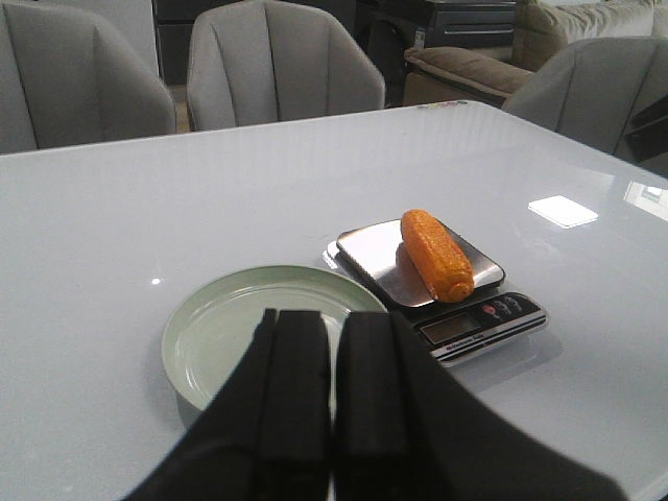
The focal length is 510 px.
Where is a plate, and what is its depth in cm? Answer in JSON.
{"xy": [207, 336], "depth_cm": 45.6}
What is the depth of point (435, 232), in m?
0.509
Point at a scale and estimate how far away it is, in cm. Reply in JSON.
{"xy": [457, 331], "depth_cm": 46.4}
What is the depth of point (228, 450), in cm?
6.9
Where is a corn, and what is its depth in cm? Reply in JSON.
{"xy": [444, 266], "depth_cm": 46.0}
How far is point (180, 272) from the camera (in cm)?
55.5
